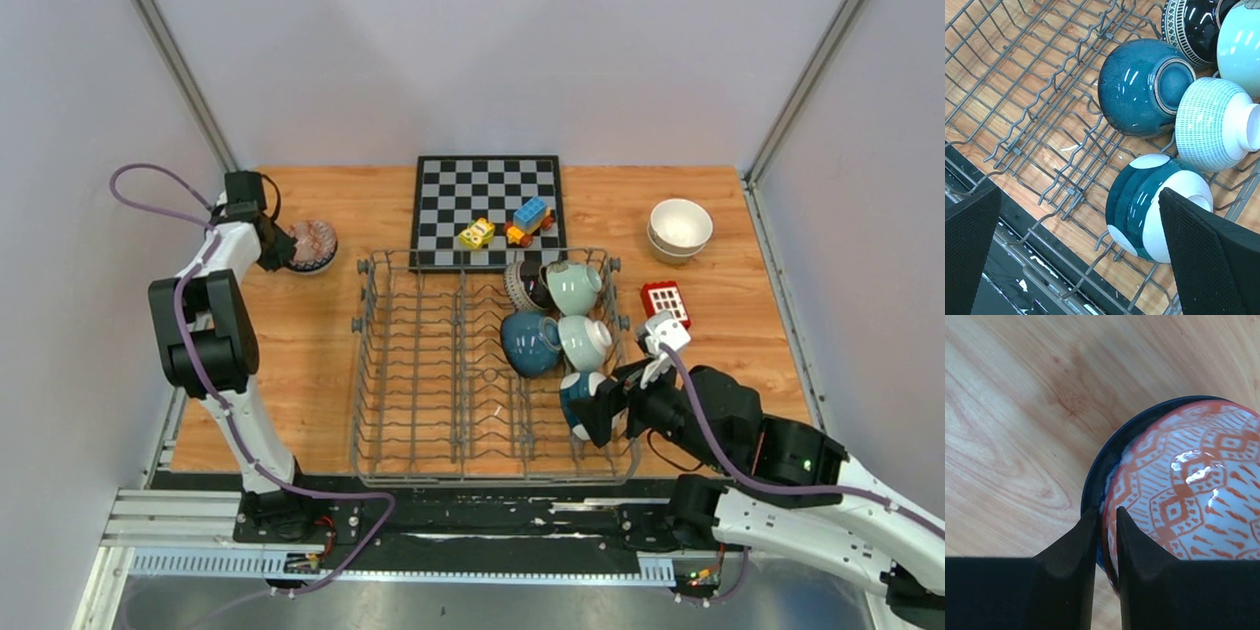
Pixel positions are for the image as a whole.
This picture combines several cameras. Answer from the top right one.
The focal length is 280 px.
Distance from the claw tips to the dark-patterned bowl at (1191,22) is estimated at 284 mm.
Distance from the claw tips to the dark teal bowl at (1137,85) is estimated at 184 mm.
Aligning the TCP with the white-patterned bowl at (1215,124) requires a shift to the right.
The forward offset of the white-patterned bowl at (1215,124) from the gripper's fingertips along the approach axis is 124 mm.
In the left-right direction, the teal-and-white bowl at (1145,203) is displaced from the claw by 56 mm right.
